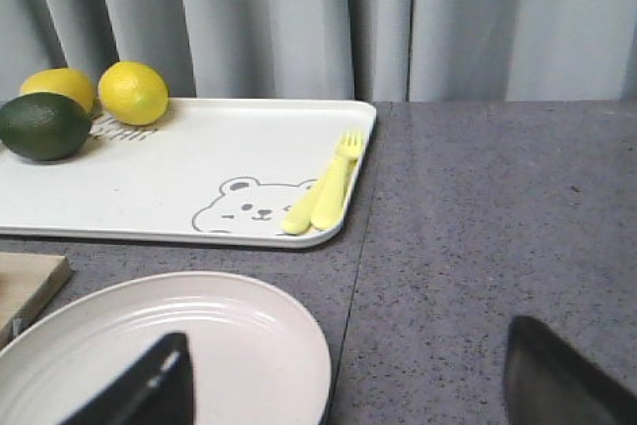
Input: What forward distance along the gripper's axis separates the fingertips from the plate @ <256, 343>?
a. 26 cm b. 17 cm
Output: a
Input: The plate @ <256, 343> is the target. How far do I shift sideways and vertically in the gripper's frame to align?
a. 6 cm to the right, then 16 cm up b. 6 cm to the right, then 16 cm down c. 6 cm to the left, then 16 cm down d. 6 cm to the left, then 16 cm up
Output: c
